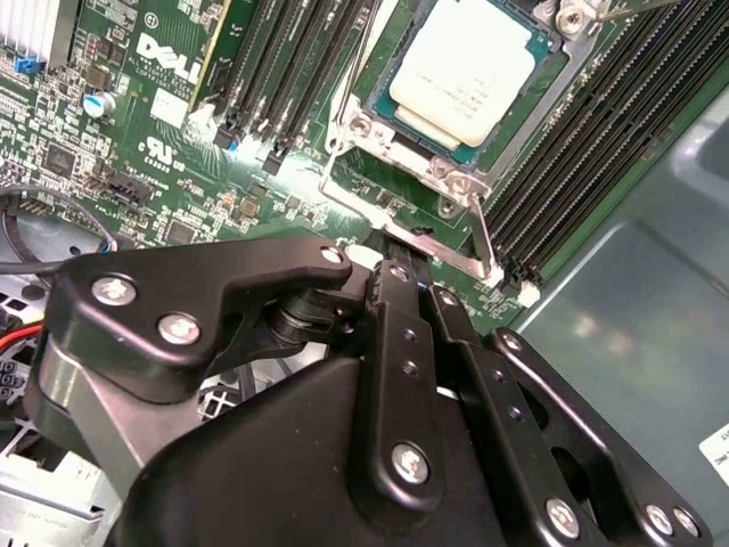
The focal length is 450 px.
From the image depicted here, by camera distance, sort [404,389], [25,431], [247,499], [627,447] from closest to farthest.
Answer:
[247,499] → [404,389] → [627,447] → [25,431]

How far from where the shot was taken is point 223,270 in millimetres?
86

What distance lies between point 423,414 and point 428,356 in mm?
19

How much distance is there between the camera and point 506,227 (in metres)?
0.20

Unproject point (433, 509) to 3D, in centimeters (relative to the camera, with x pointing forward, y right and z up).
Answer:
(5.9, 0.9, -3.2)

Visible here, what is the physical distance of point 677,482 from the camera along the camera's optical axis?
0.407ft

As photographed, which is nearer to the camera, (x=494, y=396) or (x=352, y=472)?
(x=352, y=472)

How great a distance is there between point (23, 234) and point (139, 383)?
0.22 meters

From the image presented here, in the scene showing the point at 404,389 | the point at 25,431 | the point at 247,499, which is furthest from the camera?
the point at 25,431

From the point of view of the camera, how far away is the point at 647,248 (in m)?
0.17

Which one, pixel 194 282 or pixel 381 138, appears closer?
pixel 194 282

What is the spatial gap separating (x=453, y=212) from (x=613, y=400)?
3.77 inches

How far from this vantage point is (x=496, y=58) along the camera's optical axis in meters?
0.16

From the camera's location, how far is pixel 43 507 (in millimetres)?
186

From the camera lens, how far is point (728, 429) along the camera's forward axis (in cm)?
11.9

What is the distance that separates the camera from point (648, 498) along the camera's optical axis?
0.276 feet

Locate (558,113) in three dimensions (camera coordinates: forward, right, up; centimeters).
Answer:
(17.7, 7.7, 6.2)

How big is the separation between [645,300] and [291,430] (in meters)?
0.15

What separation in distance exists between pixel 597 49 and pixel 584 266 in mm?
88

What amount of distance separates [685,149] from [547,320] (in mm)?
89

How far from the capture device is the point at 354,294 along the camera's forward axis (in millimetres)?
115

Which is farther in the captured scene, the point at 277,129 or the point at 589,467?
the point at 277,129

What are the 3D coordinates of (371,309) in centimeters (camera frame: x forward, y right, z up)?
(10.4, 0.2, -0.9)
